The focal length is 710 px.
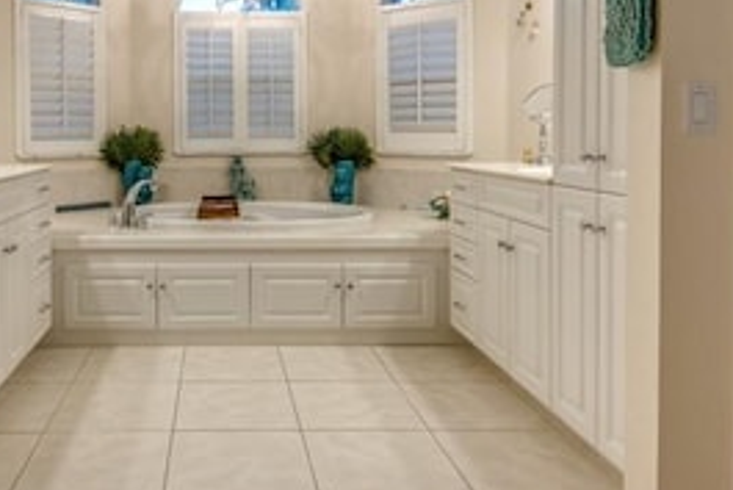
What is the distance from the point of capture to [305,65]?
4.57m

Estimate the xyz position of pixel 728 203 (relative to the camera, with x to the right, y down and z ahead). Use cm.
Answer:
(82, -12, 186)

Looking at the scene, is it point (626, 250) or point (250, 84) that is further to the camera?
point (250, 84)

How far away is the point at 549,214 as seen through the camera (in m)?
2.58

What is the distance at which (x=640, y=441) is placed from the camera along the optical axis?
1994mm

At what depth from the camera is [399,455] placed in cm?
255

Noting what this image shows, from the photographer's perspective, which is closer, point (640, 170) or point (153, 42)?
point (640, 170)

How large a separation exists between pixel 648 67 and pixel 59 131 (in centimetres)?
337

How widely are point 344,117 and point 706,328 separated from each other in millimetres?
3116

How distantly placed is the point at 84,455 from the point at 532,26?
303 cm

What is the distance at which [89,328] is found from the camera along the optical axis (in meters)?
3.43

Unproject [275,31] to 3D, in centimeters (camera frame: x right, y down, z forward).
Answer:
(-61, -141, 450)

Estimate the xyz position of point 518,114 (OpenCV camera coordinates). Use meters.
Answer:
(0.80, -0.75, 4.10)

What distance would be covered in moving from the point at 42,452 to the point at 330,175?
8.92ft

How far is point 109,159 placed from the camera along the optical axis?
4230 millimetres

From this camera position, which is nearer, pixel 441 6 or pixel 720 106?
pixel 720 106

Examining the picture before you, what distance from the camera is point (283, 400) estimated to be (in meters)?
2.95

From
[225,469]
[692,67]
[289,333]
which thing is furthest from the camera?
[289,333]

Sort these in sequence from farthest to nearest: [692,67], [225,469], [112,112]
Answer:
[112,112]
[225,469]
[692,67]

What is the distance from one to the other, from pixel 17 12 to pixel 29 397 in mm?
2257

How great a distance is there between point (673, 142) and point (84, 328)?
9.00 ft

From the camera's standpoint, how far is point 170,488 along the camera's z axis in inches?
86.2

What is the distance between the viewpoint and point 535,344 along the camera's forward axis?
8.98 ft
